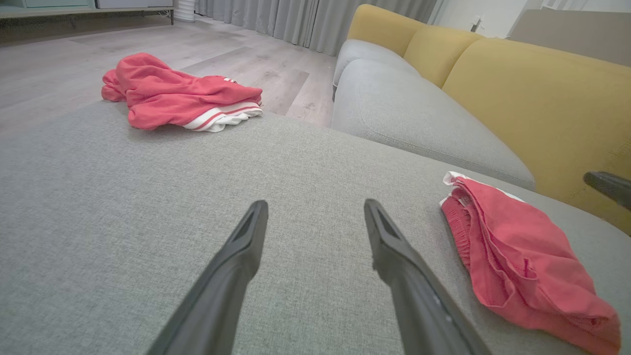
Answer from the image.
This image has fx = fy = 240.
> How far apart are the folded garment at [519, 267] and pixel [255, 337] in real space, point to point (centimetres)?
21.7 cm
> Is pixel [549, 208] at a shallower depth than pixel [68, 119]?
Nope
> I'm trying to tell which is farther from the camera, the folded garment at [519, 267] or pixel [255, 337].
The folded garment at [519, 267]
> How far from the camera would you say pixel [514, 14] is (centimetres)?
152.6 cm
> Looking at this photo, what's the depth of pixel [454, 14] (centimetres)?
241.0 cm
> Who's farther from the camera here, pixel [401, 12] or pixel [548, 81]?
Pixel [401, 12]
